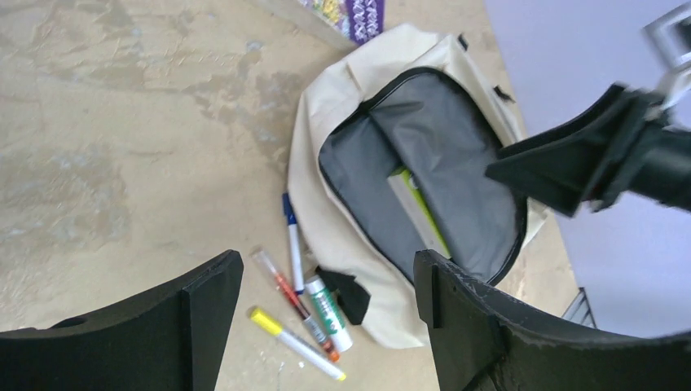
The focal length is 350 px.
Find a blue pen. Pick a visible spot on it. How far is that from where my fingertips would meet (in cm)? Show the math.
Where the fingertips would meet: at (332, 258), depth ≈ 14.8 cm
Blue pen: at (298, 280), depth ≈ 35.1 cm
Forward = object depth - fingertip depth = 35.1 - 14.8 = 20.3 cm
Right of the fingertips ≈ -4.5 cm
Down from the fingertips ≈ 5.7 cm
Total distance = √(forward² + right² + down²) = √(20.3² + (-4.5)² + 5.7²) = 21.6 cm
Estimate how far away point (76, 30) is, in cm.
28.2
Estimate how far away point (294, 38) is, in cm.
41.1
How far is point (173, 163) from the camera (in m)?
0.308
